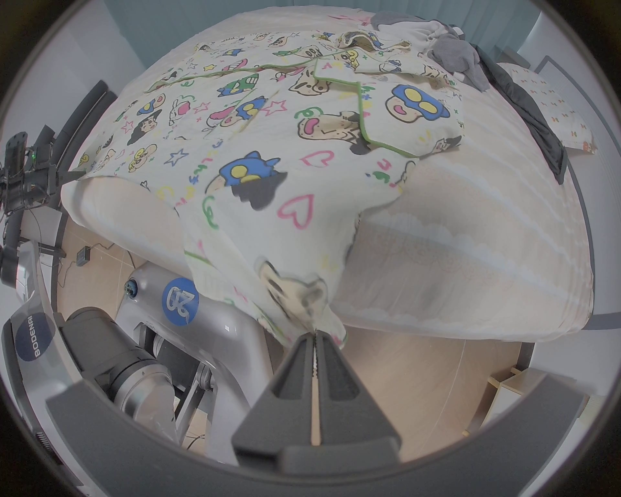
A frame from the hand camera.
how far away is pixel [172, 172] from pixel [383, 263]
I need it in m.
As the crow flies, pixel [383, 263] to pixel [172, 172] is 0.200 metres.
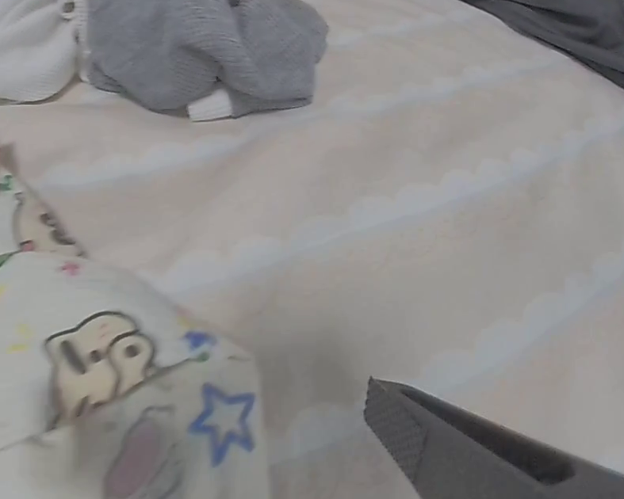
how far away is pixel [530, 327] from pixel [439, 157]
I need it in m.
As the crow flies, pixel [439, 157] to pixel [530, 327] is 0.100 metres.
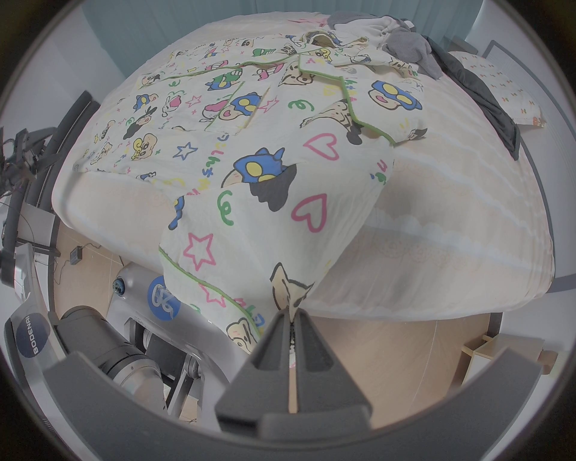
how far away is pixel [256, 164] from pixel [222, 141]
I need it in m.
As the crow flies, pixel [222, 141] to pixel [256, 164] is 0.047 metres.
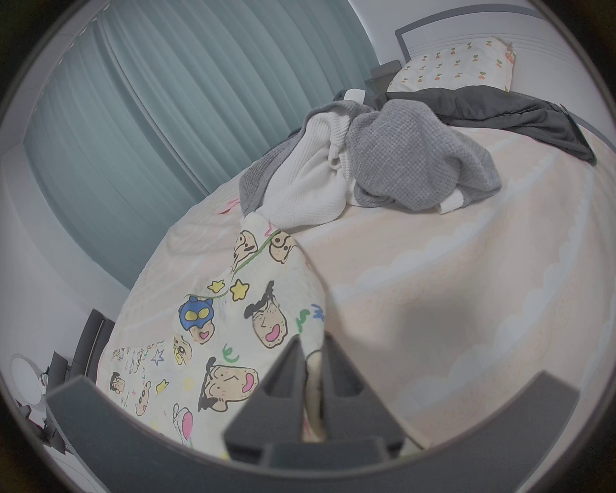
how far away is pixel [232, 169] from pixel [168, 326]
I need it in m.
As the crow flies, pixel [168, 326] to pixel [232, 169] is 1.189 metres.
